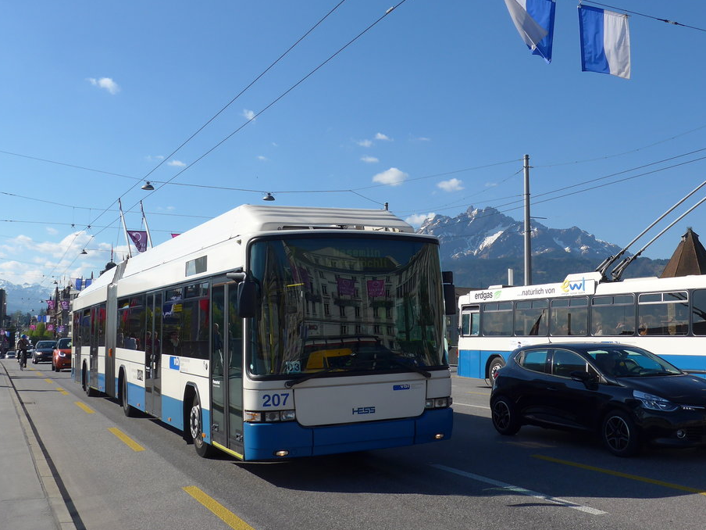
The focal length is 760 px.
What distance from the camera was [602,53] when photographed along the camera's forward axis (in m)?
14.6

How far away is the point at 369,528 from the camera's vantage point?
6766mm

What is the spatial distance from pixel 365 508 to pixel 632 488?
2.93 metres

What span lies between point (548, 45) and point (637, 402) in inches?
281

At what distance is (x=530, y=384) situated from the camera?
12.0 m

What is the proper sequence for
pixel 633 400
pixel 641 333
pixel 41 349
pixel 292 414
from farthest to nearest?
pixel 41 349 → pixel 641 333 → pixel 633 400 → pixel 292 414

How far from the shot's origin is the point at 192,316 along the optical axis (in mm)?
10952

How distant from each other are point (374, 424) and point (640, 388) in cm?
381

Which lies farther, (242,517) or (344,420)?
(344,420)

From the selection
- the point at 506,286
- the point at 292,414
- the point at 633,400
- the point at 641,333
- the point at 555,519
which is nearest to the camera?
the point at 555,519

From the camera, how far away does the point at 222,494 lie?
328 inches

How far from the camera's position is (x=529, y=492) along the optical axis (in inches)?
316

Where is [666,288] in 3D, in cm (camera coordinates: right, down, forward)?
(722, 53, 1731)

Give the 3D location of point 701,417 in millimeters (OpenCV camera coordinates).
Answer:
(4433, 1941, 9593)

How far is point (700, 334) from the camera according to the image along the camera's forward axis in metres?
16.4

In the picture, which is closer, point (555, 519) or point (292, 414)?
point (555, 519)

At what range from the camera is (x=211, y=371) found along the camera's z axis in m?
9.86

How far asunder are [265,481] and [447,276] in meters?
3.51

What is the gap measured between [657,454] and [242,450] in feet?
18.7

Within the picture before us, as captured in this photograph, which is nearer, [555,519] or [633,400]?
[555,519]

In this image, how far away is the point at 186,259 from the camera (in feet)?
38.7

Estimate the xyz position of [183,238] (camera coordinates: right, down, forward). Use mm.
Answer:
(-2794, -432, 12531)

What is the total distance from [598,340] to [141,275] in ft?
37.1
